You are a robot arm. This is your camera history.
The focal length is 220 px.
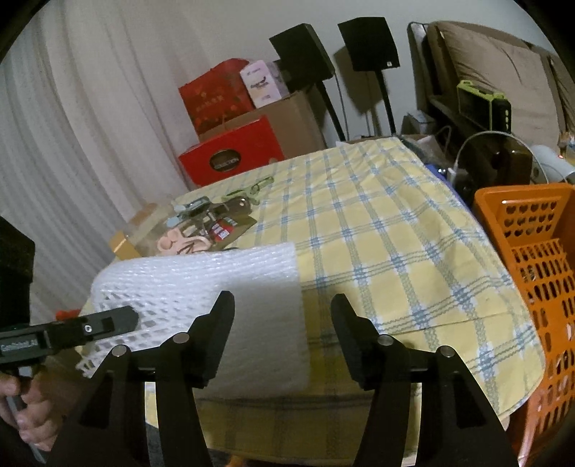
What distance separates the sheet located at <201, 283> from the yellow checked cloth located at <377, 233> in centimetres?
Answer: Estimated: 15 cm.
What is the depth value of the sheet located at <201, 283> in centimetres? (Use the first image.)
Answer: I'd estimate 16 cm.
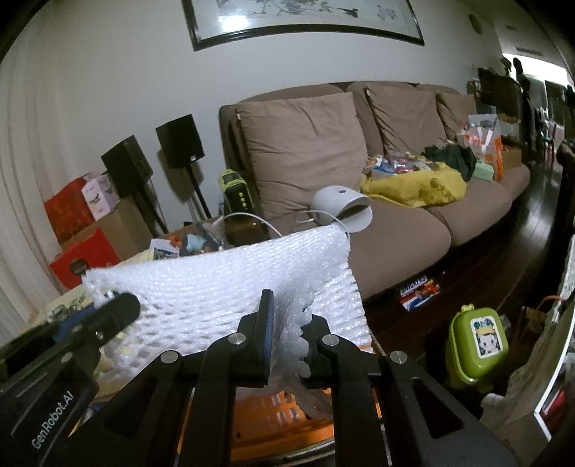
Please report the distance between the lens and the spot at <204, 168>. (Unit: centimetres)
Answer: 108 cm from the camera.
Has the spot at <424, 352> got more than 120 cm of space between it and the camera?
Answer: Nope
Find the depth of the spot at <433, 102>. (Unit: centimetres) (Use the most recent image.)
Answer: The spot at <433, 102> sits about 92 cm away.
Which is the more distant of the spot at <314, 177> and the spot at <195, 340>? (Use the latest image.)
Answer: The spot at <314, 177> sits farther back.
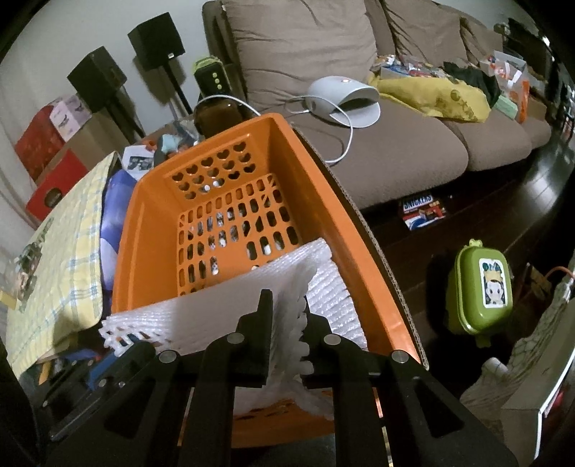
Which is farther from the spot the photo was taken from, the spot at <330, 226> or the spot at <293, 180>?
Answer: The spot at <293, 180> is deeper.
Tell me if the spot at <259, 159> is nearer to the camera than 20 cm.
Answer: Nope
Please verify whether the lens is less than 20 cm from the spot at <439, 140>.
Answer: Nope
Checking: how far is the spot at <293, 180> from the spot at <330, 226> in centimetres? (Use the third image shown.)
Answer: I'd say 10 cm.
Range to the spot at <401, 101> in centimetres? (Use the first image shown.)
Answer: That's 75 cm.
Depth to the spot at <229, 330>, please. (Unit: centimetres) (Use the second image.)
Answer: 12 cm.
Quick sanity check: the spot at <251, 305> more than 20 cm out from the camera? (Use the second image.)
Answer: Nope
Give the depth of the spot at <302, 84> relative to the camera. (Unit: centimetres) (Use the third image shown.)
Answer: The depth is 57 cm.
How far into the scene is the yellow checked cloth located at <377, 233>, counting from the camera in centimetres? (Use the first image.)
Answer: 17 cm, roughly.
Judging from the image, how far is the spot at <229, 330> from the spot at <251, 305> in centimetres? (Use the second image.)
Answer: About 2 cm.
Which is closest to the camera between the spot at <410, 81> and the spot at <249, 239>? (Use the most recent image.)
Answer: The spot at <249, 239>, by the look of it.
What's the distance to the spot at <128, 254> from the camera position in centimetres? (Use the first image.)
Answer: It's about 26 cm away.
